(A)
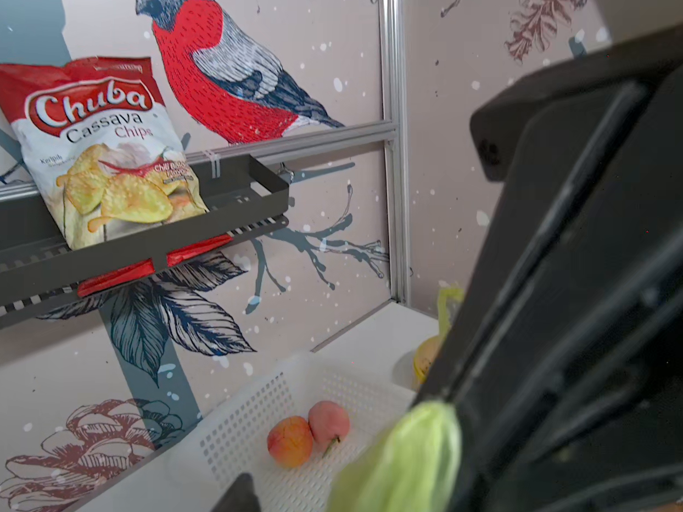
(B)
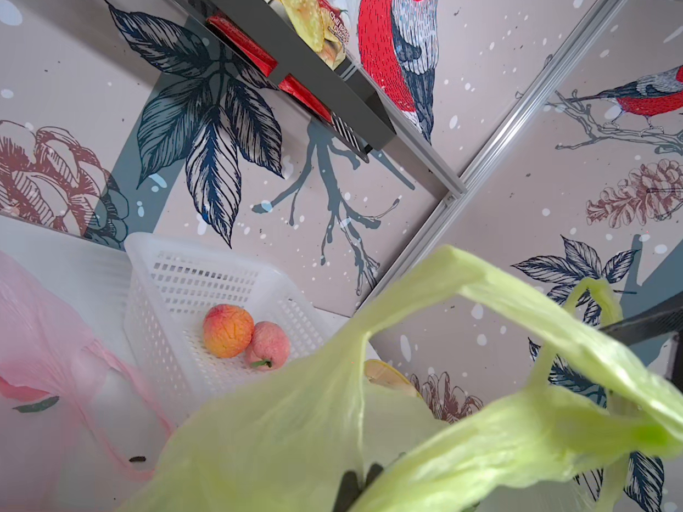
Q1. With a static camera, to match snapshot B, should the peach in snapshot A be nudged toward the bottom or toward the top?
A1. toward the top

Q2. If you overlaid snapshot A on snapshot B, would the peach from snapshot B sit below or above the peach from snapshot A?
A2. above

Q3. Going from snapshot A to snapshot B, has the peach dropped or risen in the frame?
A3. risen

